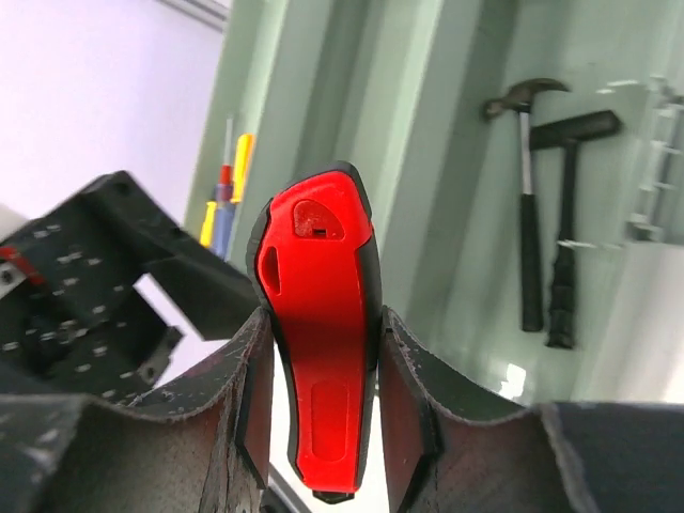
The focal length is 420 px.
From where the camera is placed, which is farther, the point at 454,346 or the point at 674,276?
the point at 454,346

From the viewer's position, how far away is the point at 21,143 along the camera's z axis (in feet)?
1.945

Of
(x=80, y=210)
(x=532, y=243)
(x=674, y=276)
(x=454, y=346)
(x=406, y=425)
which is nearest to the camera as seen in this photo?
(x=406, y=425)

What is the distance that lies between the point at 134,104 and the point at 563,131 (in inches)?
24.61

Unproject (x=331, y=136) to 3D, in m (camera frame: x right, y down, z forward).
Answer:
(-0.010, -0.128, 0.434)

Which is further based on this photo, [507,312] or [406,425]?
[507,312]

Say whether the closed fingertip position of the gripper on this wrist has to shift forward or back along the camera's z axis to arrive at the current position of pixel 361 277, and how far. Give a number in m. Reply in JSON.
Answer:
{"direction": "back", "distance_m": 0.027}

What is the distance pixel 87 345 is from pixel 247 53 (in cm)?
43.4

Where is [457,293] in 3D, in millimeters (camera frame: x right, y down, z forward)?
(124, 36, 447)

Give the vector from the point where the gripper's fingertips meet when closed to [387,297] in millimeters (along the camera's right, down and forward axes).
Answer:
(39, 9, 181)

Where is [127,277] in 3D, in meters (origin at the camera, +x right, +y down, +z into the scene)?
(-0.105, 0.009, 0.204)

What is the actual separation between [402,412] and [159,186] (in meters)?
0.722

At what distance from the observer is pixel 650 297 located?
0.315 m

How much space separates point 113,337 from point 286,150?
0.240 metres

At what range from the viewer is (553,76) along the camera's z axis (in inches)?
15.72

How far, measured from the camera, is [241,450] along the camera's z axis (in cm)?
7.5

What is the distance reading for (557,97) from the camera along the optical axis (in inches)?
15.46

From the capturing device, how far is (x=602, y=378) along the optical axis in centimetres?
32.8

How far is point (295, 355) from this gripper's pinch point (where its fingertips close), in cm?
1.9

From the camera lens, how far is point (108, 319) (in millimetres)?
203

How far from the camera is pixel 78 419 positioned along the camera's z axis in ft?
0.109

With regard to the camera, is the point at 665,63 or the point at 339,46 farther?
the point at 339,46

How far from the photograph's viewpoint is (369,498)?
50.5cm

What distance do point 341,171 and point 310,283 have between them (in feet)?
0.112

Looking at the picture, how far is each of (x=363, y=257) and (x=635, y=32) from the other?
1.262ft

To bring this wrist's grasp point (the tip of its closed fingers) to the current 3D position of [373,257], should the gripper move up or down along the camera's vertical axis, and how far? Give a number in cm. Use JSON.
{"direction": "up", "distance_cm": 2.1}

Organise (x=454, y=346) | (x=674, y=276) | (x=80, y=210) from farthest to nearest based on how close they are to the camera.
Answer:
1. (x=454, y=346)
2. (x=674, y=276)
3. (x=80, y=210)
